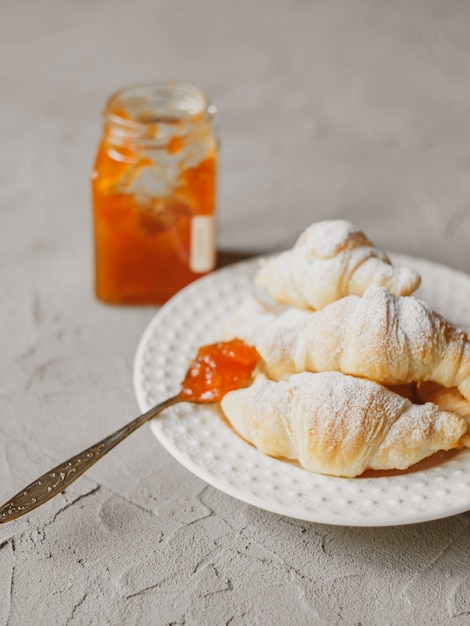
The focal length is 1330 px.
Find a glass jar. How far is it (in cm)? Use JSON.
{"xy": [154, 192], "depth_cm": 69.1}
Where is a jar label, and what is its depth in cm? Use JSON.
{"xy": [202, 244], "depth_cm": 71.0}
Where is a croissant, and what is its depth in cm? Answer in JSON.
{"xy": [339, 424], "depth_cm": 56.5}
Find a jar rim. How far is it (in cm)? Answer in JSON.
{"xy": [158, 111], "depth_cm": 72.5}
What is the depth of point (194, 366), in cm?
62.9
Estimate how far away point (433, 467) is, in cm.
58.2
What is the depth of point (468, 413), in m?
0.585
